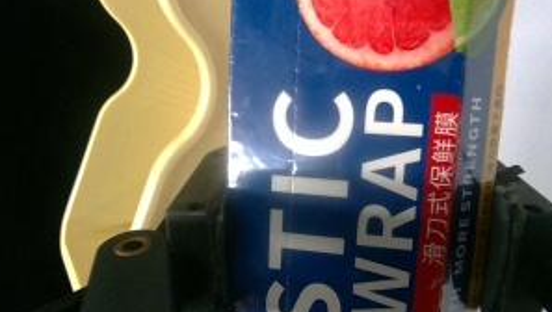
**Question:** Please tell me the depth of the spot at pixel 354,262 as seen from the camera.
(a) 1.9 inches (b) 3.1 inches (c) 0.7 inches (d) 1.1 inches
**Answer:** b

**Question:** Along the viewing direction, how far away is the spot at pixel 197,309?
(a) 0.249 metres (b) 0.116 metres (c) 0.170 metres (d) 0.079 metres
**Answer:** d

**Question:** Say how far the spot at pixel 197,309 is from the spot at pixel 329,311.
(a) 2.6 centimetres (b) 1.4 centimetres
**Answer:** a

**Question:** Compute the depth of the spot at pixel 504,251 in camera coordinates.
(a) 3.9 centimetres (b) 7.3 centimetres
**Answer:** b

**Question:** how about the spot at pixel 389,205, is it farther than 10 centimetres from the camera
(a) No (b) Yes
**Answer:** a

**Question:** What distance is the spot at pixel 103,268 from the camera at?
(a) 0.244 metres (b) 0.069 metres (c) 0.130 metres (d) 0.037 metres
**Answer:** b

